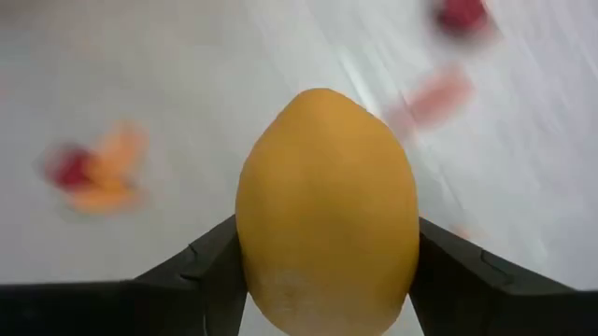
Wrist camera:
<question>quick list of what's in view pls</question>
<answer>yellow-orange rounded object, black gripper fingers, blurry red, orange and pinkish items, pale surface</answer>
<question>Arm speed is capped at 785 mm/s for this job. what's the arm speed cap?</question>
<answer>The arm speed is capped at 785 mm/s.</answer>
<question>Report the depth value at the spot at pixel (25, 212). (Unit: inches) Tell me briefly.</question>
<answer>Close to 10.0 inches.</answer>
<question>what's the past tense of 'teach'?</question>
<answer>The past tense of 'teach' is 'taught'.</answer>
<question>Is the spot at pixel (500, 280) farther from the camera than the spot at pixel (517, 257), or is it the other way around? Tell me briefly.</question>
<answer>The spot at pixel (517, 257), by depth.</answer>
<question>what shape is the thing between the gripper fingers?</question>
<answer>It's roundish and narrows a bit toward the top.</answer>
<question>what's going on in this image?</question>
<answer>A rounded yellow-orange object, possibly a fruit, sits between dark gripper fingers above a pale surface with blurry red and orange items on it.</answer>
